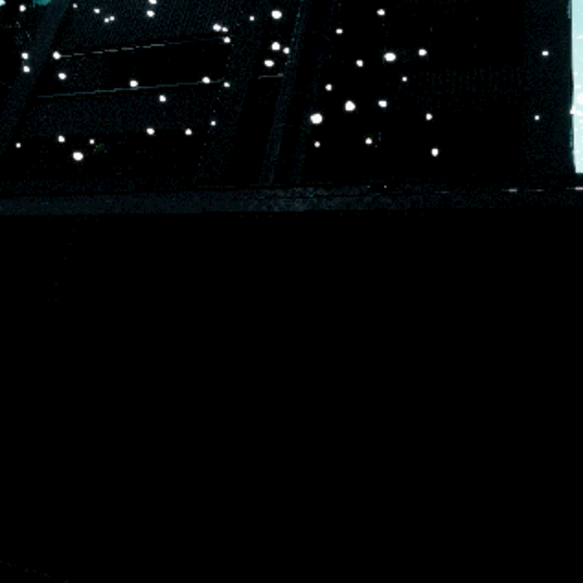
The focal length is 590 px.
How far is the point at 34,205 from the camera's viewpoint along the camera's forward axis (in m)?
5.64

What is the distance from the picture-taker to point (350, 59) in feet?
47.6

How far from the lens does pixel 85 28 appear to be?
19.2 metres

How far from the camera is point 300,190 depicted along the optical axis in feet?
14.5
